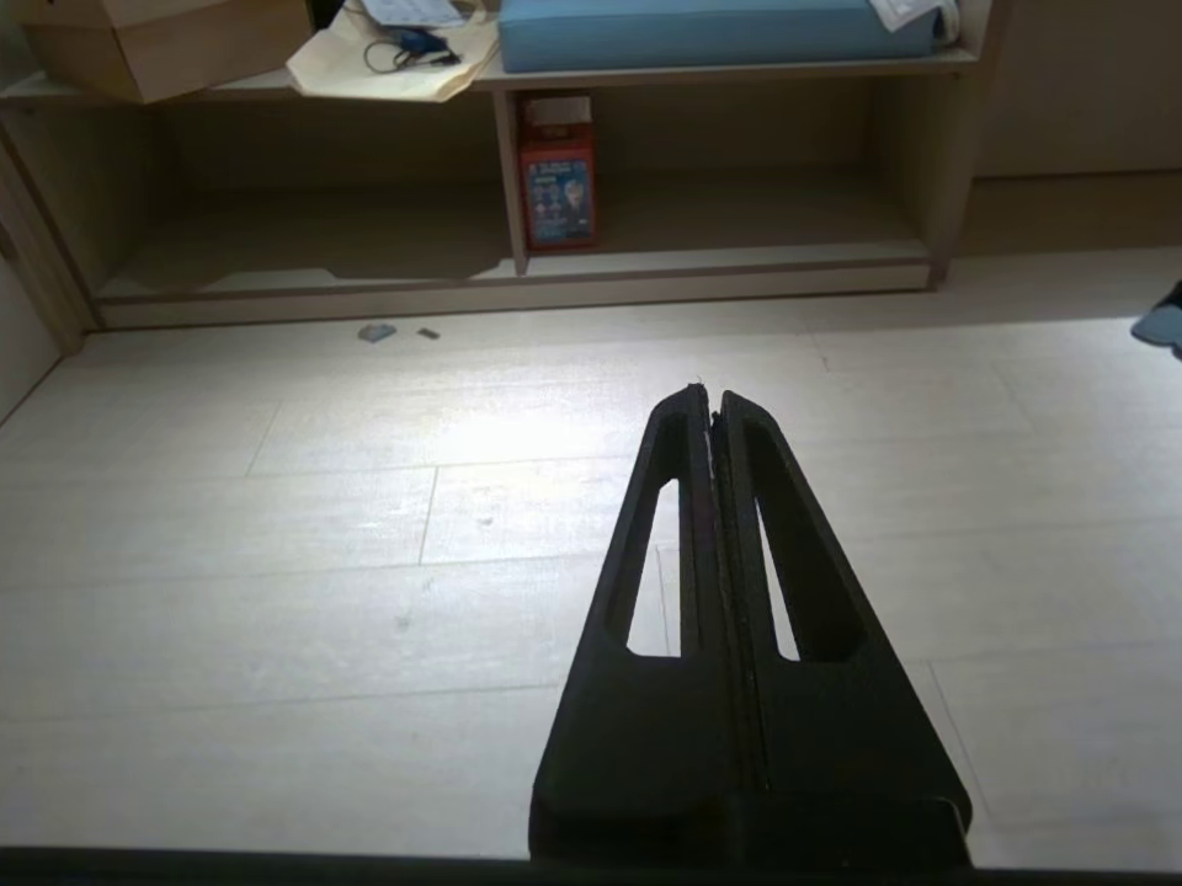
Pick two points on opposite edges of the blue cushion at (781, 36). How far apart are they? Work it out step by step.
True span ≈ 69.3 cm
Edges: (501, 36), (932, 36)
Span in the image = 932 − 501 = 431 px
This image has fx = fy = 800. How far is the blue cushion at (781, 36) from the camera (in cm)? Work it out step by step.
Depth = focal length × true span / span in the image = 800 × 69.3 / 431 = 128.6 cm
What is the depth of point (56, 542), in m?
1.08
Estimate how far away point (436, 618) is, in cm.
97.1
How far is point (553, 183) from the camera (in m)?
1.48
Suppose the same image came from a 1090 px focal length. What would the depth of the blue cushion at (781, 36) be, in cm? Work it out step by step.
Depth = focal length × true span / span in the image = 1090 × 69.3 / 431 = 175.3 cm
